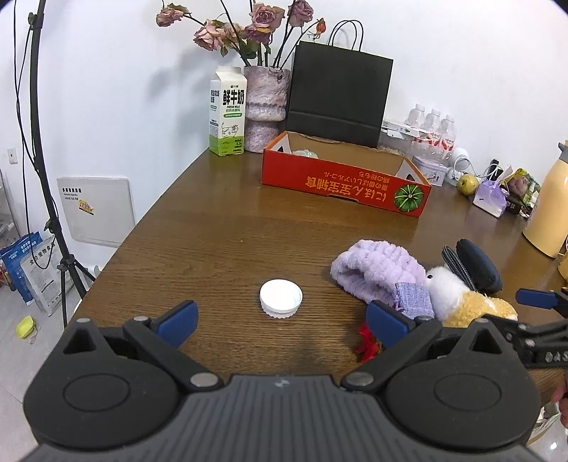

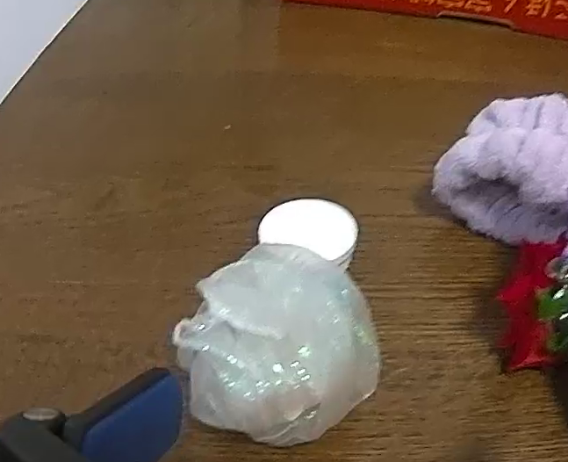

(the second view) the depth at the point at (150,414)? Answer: 12.5 cm
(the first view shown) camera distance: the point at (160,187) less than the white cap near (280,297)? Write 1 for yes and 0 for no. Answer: 0
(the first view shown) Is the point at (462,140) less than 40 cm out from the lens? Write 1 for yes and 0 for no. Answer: 0
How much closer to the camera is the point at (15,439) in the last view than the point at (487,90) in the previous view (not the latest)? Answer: 52.9 cm
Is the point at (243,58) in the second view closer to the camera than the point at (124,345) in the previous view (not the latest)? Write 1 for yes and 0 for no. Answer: 0
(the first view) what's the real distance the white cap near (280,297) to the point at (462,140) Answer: 89.9 cm
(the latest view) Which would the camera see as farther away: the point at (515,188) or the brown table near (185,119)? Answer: the brown table near (185,119)
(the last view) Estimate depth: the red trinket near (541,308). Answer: 21.1 cm
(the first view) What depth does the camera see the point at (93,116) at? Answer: 70.8 cm
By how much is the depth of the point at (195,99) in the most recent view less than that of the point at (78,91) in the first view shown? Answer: 24.9 cm
